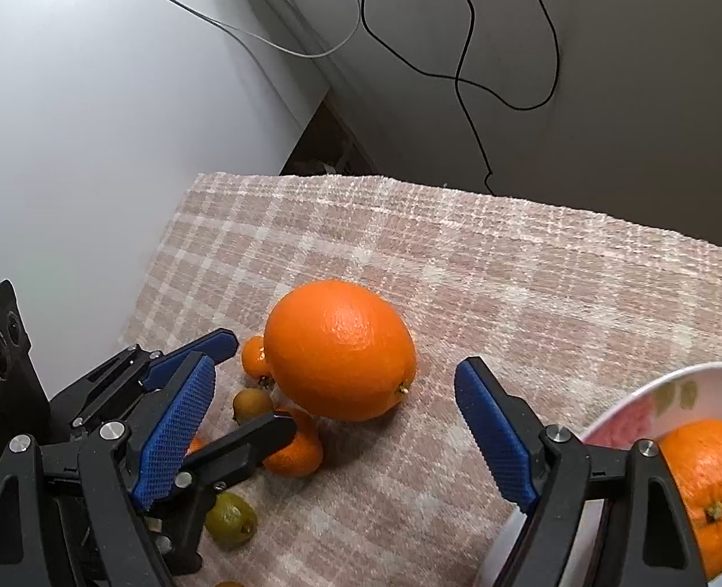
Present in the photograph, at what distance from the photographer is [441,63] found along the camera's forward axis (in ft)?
1.24

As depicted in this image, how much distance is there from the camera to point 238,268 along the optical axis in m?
0.27

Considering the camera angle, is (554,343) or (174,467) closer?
(174,467)

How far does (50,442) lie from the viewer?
0.366 ft

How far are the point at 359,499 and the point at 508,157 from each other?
51.9 cm

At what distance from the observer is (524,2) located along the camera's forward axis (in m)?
0.25

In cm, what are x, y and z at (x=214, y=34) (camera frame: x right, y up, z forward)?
(-18.2, 32.9, 33.6)

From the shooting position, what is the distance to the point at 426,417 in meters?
0.17

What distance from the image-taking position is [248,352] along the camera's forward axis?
8.47 inches

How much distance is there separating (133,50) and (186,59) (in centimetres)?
7.4

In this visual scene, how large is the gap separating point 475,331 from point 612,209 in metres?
0.49

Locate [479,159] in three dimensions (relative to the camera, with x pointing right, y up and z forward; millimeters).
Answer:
(202, 218, 540)

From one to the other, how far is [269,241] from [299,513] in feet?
0.64

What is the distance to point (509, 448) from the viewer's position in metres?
0.08

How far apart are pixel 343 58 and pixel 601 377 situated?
51.6cm

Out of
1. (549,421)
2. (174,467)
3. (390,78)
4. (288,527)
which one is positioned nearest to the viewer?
(174,467)

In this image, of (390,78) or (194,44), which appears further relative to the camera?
(390,78)

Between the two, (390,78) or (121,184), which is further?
(390,78)

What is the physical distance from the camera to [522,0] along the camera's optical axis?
24.7 centimetres

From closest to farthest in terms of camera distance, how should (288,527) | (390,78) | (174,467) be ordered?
(174,467) → (288,527) → (390,78)

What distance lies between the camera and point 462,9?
0.945 ft

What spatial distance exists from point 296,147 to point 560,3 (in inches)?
20.03

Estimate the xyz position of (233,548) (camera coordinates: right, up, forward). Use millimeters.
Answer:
(-80, -174, 182)
